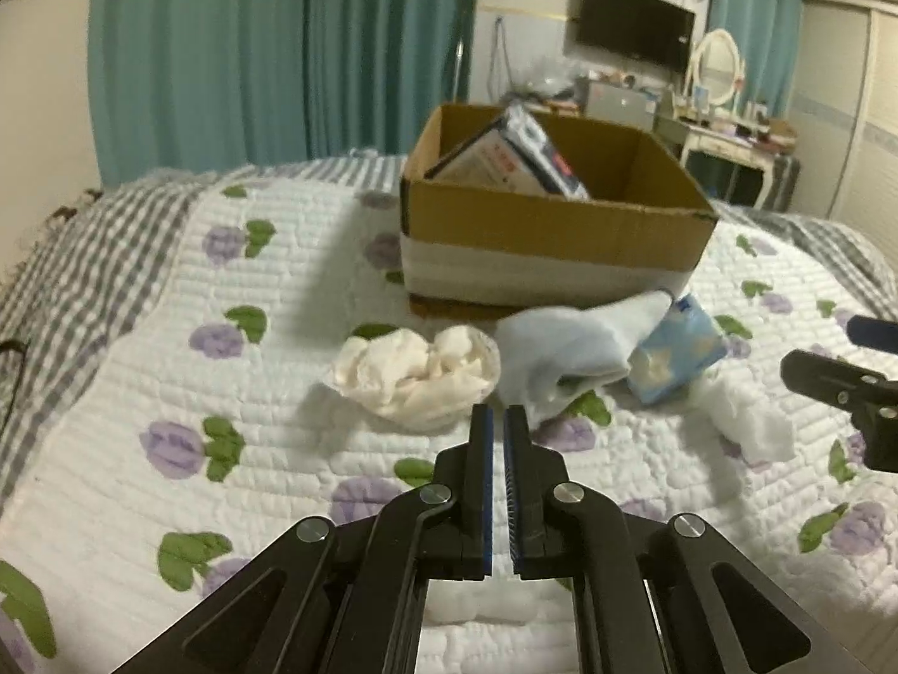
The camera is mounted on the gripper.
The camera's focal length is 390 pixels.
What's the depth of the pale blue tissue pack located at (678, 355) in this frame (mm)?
It's about 239 millimetres away.

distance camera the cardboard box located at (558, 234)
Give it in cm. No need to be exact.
Approximately 23 centimetres.

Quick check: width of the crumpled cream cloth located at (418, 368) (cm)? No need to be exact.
6 centimetres

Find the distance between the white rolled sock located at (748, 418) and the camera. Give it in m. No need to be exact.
Roughly 0.20 metres from the viewpoint.

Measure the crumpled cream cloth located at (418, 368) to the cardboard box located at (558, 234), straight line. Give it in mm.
I'd say 115 millimetres.

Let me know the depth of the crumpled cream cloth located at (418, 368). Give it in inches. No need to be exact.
The depth is 8 inches.

